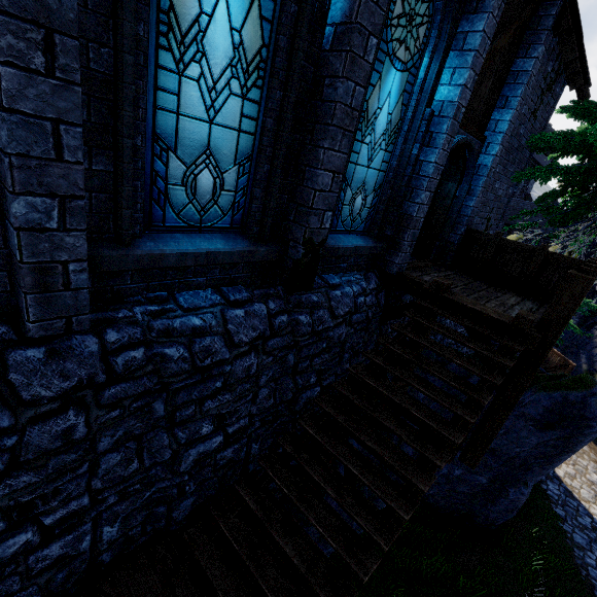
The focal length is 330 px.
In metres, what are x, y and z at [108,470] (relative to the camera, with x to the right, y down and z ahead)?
(-1.96, 1.78, 3.31)

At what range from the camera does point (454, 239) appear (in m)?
8.82

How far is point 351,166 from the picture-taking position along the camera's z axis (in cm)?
525

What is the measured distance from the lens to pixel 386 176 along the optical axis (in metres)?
6.05

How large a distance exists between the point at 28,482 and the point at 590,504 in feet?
60.7

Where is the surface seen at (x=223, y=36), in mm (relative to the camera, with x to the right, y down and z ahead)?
(-703, -2453, 3170)

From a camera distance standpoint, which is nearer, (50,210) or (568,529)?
(50,210)

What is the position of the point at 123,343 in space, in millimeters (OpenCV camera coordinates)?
(-1715, 443, 3185)

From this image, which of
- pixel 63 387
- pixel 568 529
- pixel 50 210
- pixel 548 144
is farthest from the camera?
pixel 568 529

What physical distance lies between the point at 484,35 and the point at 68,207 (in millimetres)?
6538

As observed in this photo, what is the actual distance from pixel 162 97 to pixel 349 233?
12.2 feet

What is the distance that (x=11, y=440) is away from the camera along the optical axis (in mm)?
2539

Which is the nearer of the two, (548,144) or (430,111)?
(430,111)

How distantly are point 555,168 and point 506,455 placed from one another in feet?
25.5

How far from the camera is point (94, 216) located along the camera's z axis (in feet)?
9.66

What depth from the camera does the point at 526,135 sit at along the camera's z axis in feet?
33.9

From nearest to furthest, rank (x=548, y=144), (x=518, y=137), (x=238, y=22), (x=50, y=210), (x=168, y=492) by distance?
1. (x=50, y=210)
2. (x=238, y=22)
3. (x=168, y=492)
4. (x=548, y=144)
5. (x=518, y=137)

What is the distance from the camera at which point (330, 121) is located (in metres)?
3.94

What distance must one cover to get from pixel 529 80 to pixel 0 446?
1076 centimetres

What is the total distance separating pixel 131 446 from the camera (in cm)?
345

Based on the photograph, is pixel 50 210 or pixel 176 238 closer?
pixel 50 210

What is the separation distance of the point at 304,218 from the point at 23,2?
10.0 ft

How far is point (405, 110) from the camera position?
5617 mm
